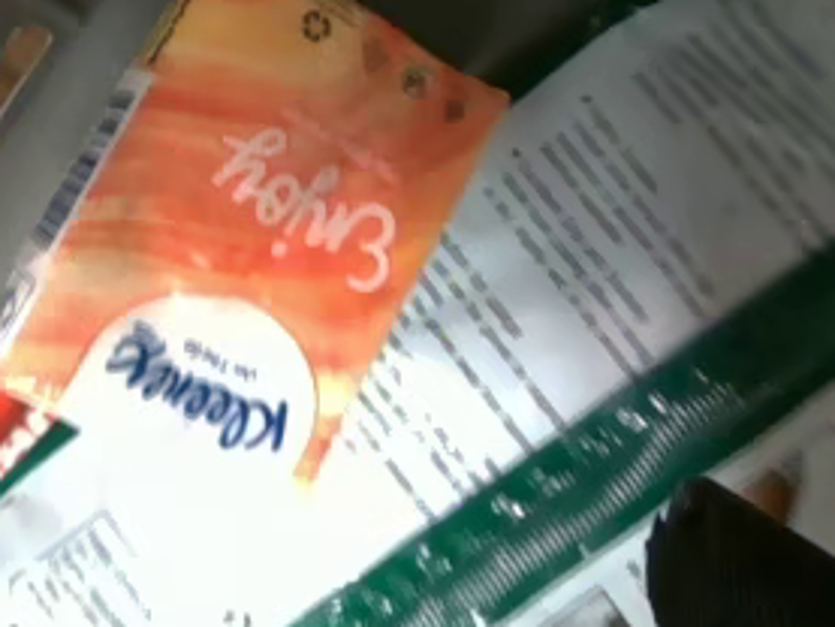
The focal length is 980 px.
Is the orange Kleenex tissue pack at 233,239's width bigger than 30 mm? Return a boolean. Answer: true
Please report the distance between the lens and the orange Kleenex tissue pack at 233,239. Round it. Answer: 14 cm
